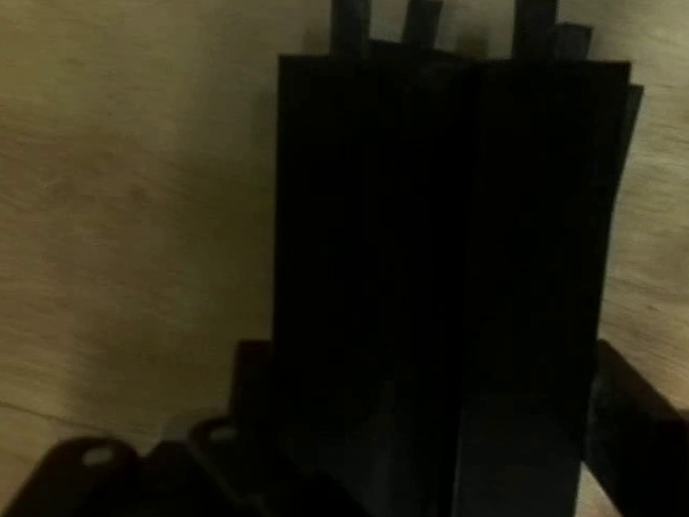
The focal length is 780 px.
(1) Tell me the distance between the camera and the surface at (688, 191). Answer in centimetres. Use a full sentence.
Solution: Judging by eye, the surface at (688, 191) is 19.5 centimeters from the camera.
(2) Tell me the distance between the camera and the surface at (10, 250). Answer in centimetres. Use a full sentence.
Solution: Judging by eye, the surface at (10, 250) is 19.2 centimeters from the camera.
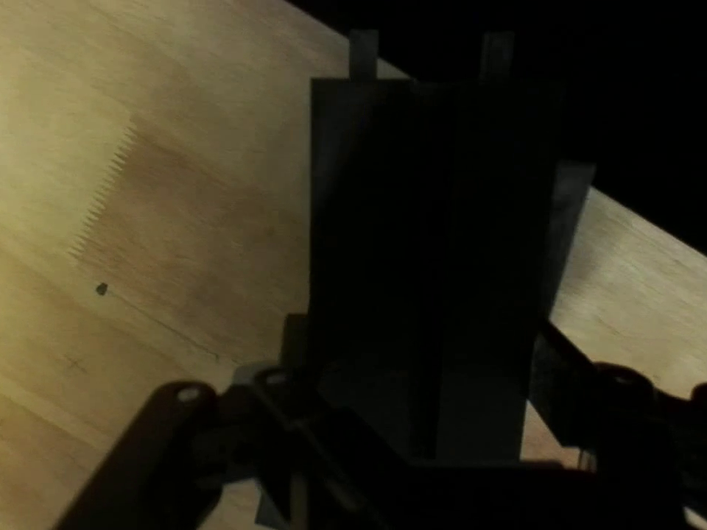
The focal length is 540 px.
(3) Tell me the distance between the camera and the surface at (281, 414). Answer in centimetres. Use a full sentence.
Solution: Judging by eye, the surface at (281, 414) is 10.6 centimeters from the camera.
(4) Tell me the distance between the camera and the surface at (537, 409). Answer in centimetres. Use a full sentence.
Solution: Judging by eye, the surface at (537, 409) is 15.4 centimeters from the camera.
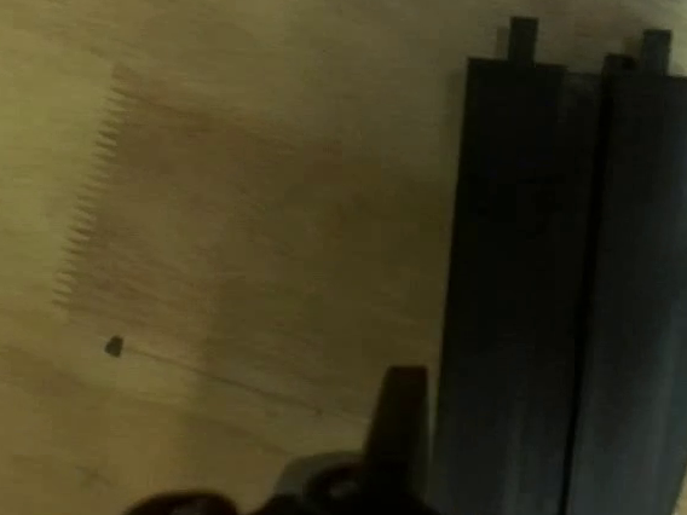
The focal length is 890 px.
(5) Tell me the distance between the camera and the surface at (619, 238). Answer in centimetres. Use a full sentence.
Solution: Judging by eye, the surface at (619, 238) is 23.1 centimeters from the camera.
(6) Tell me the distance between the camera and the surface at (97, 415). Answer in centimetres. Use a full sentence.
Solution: Judging by eye, the surface at (97, 415) is 27.8 centimeters from the camera.
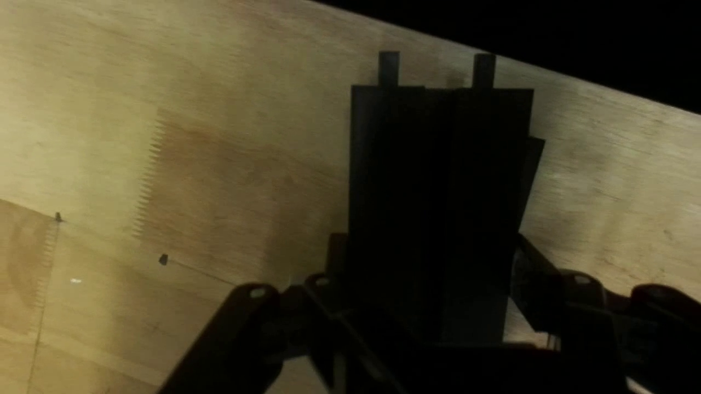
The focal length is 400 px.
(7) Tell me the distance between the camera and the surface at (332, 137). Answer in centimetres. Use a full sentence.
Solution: Judging by eye, the surface at (332, 137) is 19.8 centimeters from the camera.
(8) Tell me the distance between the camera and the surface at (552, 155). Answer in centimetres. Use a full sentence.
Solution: Judging by eye, the surface at (552, 155) is 18.6 centimeters from the camera.
